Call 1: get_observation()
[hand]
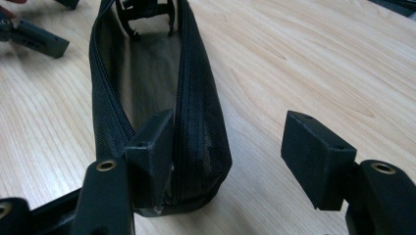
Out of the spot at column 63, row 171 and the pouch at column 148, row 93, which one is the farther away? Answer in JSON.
{"answer": "pouch at column 148, row 93"}

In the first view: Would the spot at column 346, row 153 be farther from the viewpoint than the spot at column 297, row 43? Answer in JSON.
{"answer": false}

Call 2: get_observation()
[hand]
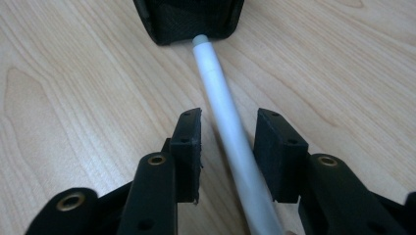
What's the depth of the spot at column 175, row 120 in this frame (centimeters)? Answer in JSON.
{"answer_cm": 11.7}

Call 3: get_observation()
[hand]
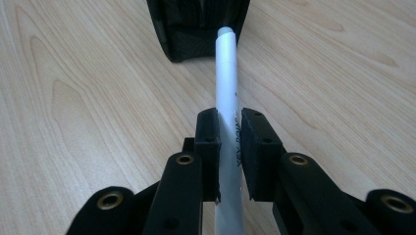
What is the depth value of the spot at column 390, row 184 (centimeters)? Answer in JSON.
{"answer_cm": 12.8}

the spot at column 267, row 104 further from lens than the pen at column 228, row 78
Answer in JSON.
{"answer": true}

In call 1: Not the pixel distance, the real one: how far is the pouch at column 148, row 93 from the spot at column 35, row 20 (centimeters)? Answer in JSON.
{"answer_cm": 19.7}

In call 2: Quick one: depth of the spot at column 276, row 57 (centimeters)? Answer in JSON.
{"answer_cm": 13.6}

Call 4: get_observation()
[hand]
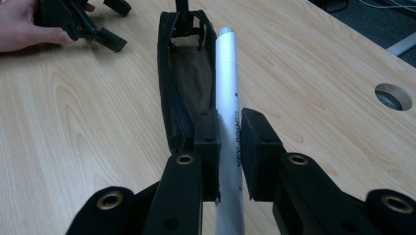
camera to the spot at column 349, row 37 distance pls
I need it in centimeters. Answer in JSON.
{"answer_cm": 37.3}

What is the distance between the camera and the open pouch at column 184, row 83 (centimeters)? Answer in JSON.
{"answer_cm": 30.1}

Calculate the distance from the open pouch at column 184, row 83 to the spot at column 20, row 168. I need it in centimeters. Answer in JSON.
{"answer_cm": 21.2}

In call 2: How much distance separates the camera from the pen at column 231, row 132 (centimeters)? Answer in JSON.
{"answer_cm": 8.9}

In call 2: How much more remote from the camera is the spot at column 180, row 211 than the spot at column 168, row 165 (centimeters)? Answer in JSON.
{"answer_cm": 3.2}

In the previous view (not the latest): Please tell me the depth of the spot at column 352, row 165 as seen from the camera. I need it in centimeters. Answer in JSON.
{"answer_cm": 13.3}

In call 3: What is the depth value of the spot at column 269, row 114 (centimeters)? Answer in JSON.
{"answer_cm": 15.0}

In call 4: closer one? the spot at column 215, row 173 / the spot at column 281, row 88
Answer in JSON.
{"answer": "spot at column 215, row 173"}

